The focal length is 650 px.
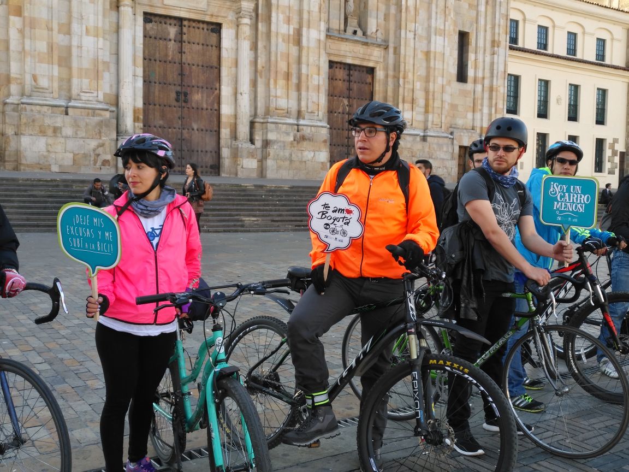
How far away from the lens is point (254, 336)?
13.5 ft

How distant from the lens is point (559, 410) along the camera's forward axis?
14.4ft

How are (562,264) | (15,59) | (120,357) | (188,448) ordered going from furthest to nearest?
(15,59)
(562,264)
(188,448)
(120,357)

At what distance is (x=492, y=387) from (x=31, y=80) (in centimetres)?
2086

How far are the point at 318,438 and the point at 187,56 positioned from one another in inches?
877

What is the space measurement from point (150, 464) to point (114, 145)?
778 inches

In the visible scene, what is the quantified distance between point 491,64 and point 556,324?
98.2ft

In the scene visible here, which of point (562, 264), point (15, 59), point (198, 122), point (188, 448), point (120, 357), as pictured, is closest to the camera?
point (120, 357)

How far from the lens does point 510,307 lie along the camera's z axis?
4.29 m

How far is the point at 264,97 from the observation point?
25031mm

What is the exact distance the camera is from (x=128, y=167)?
338 centimetres

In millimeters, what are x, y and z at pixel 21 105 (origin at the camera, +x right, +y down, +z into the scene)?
(-9211, -4095, 20281)

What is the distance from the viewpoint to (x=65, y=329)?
6.83 meters

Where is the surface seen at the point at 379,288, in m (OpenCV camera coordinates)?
(0.37, 0.30, 3.63)

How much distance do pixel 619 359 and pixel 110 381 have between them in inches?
140

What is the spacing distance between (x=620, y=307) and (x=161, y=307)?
12.4 feet

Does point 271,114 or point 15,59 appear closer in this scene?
point 15,59

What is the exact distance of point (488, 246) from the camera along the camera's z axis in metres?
4.19

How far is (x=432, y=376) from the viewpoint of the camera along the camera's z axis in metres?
3.24

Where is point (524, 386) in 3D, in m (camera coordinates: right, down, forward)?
(1.56, 1.12, 4.80)

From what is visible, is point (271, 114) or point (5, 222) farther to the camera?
point (271, 114)

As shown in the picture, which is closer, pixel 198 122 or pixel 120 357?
pixel 120 357

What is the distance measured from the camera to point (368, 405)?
333cm
